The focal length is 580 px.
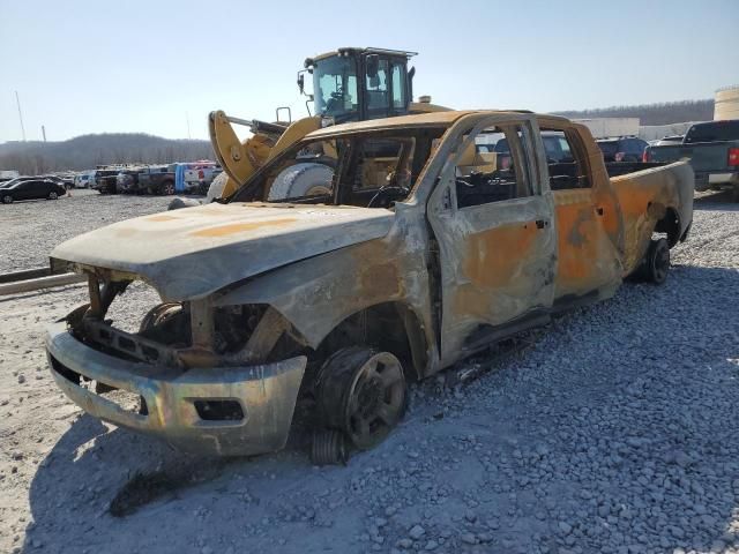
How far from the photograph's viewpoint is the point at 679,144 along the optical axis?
40.6 feet

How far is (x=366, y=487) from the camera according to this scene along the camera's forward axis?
2914 mm

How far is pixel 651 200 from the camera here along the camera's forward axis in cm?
578

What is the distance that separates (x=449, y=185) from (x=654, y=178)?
10.9 ft

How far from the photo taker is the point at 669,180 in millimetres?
6141

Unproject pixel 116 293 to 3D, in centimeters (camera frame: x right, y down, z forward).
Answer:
(-163, 11, 377)

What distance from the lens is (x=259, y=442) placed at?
2.79 metres

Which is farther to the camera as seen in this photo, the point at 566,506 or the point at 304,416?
the point at 304,416

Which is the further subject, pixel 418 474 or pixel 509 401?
pixel 509 401

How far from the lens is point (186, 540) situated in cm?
260

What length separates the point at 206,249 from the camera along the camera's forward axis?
2756 millimetres

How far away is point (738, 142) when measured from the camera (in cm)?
1175

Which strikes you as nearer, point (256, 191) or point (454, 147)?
point (454, 147)

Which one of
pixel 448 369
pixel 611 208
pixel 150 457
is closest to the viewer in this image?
pixel 150 457

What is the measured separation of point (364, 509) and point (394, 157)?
3.72m

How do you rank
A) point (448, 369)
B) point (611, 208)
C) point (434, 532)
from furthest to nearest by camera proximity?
point (611, 208) → point (448, 369) → point (434, 532)

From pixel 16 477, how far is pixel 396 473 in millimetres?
2092

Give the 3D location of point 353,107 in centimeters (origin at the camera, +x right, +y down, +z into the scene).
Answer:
(-27, -296, 1024)

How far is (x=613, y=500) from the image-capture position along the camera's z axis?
269 cm

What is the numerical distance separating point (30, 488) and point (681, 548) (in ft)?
10.3

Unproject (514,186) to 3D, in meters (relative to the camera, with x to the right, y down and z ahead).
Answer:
(1.08, -0.68, 4.36)

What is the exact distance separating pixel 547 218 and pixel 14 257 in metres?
10.4

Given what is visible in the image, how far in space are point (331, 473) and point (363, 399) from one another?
420mm
